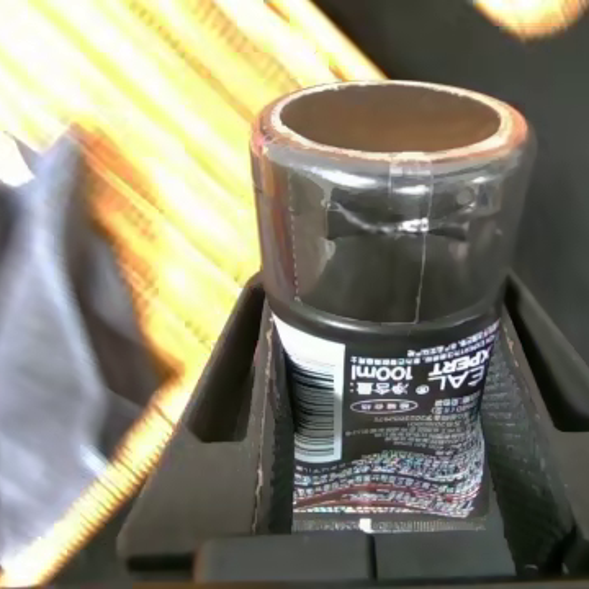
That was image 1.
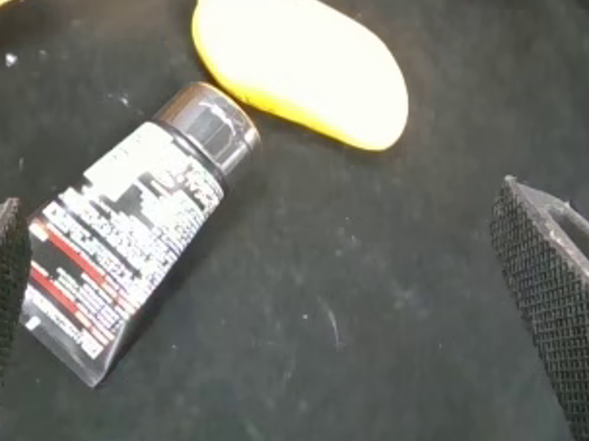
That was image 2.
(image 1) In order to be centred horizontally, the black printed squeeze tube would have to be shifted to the left.
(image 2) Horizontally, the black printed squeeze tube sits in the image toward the left.
